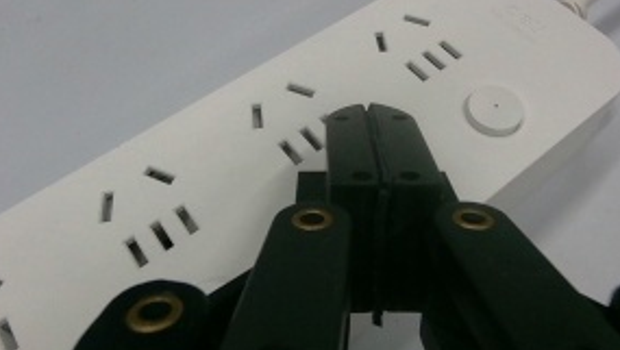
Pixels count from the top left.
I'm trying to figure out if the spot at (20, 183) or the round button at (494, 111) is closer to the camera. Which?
The round button at (494, 111)
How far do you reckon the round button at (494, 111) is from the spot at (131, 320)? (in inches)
3.8 in
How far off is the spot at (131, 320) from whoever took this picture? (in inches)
2.4 in
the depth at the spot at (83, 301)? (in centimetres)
10.2 cm
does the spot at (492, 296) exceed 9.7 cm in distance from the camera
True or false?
False
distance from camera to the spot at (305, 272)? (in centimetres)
6.6 cm
